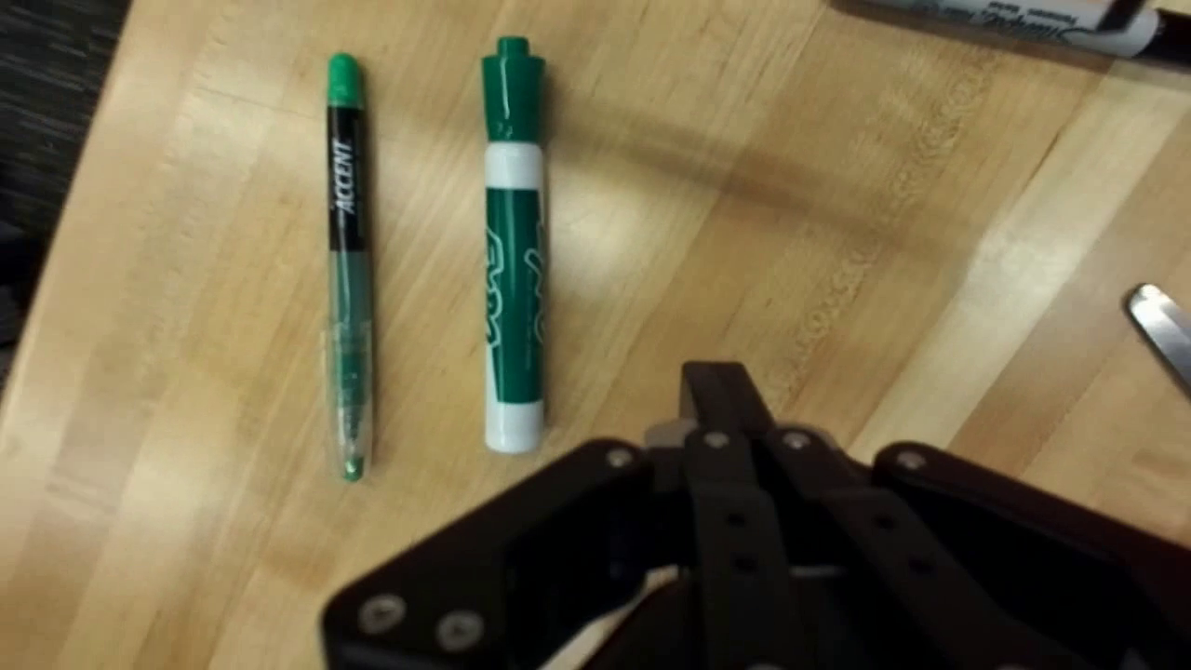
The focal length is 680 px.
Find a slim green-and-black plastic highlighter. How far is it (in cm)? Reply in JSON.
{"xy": [350, 270], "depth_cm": 21.6}
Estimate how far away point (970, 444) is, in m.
0.221
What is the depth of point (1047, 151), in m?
0.200
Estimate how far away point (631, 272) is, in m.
0.217
